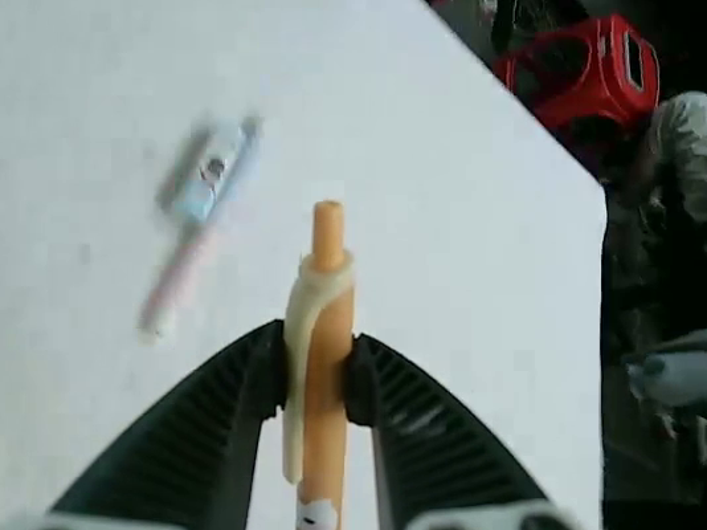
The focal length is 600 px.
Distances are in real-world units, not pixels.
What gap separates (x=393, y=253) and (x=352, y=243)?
34mm

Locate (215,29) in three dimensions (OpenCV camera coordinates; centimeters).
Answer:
(-7.7, -13.2, 33.6)

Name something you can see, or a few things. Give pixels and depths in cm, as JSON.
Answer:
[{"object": "pink pen", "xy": [200, 219], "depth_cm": 30.6}, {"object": "orange pen", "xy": [321, 386], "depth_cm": 13.0}]

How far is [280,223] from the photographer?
0.335 m

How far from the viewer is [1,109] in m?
0.260

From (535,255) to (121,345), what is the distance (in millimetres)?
337

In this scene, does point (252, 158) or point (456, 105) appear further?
point (456, 105)

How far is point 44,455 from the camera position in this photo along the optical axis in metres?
0.247

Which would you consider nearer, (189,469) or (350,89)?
(189,469)

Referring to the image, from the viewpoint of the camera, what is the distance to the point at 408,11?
1.497ft

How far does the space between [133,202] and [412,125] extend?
0.215m

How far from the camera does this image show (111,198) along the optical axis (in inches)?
11.06

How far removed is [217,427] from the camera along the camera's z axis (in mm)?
98

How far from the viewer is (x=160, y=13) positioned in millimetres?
317

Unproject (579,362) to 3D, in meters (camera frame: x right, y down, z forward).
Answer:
(0.186, 0.080, 0.492)

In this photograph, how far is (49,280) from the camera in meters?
0.258

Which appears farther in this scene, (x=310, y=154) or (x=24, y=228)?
(x=310, y=154)

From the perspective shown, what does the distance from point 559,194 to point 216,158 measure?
1.095ft
